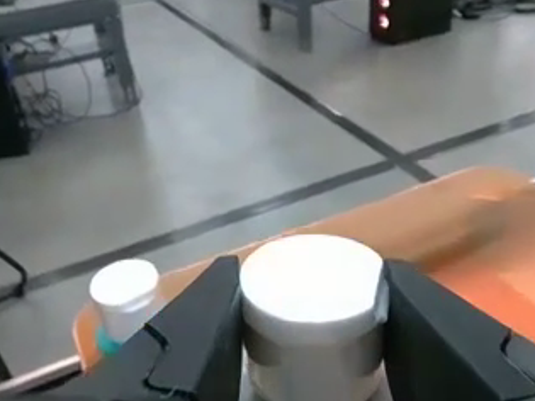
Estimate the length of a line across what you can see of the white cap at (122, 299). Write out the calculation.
Actual span ≈ 2.3 cm
Edge pixels: (98, 310), (156, 286)
Span in the image = √((156 - 98)² + (310 - 286)²) = 63 px
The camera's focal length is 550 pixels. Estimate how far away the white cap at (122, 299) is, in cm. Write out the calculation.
Distance = focal length × actual span / span in the image = 550 × 2.3 / 63 = 20.1 cm
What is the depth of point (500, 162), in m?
2.095
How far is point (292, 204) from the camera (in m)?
1.988
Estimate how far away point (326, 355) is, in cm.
9.0
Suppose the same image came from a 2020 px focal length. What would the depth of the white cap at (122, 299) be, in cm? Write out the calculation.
Distance = focal length × actual span / span in the image = 2020 × 2.3 / 63 = 73.7 cm
